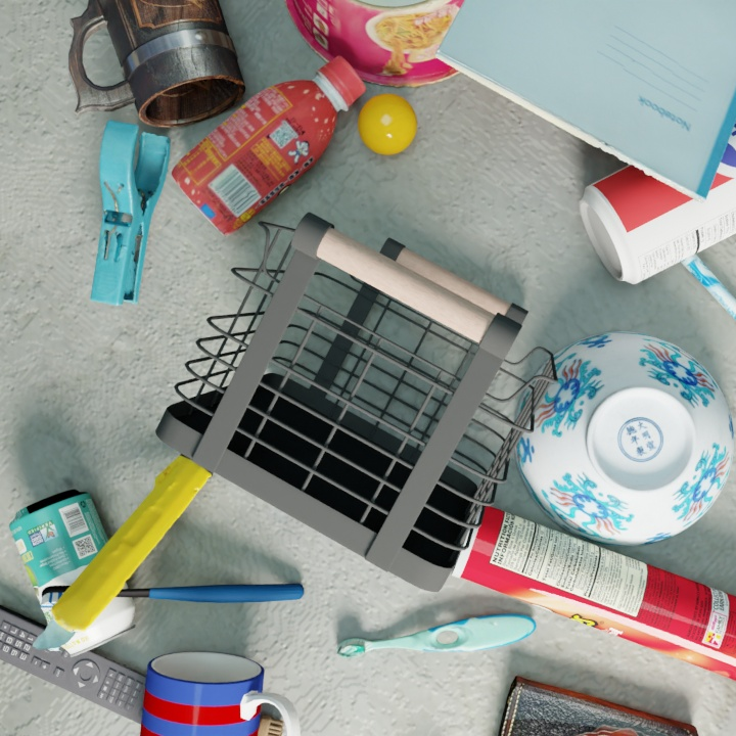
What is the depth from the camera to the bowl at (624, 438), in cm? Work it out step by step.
Opposite edges: (515, 447), (733, 447)
True span across the view ≈ 13.8 cm
Span in the image = 733 − 515 = 218 px
Focal length ≈ 940 px
Distance = focal length × true span / span in the image = 940 × 13.8 / 218 = 59.5 cm
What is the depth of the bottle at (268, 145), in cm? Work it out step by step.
Opposite edges: (194, 206), (353, 69)
True span across the view ≈ 14.0 cm
Span in the image = √((353 − 194)² + (206 − 69)²) = 210 px
Distance = focal length × true span / span in the image = 940 × 14.0 / 210 = 62.7 cm
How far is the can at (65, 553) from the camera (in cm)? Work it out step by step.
Opposite edges: (44, 498), (102, 644)
True span across the view ≈ 10.5 cm
Span in the image = √((102 − 44)² + (644 − 498)²) = 157 px
Distance = focal length × true span / span in the image = 940 × 10.5 / 157 = 62.9 cm
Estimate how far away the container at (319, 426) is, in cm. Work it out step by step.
Opposite edges: (210, 317), (502, 474)
True span across the view ≈ 18.8 cm
Span in the image = √((502 − 210)² + (474 − 317)²) = 332 px
Distance = focal length × true span / span in the image = 940 × 18.8 / 332 = 53.2 cm
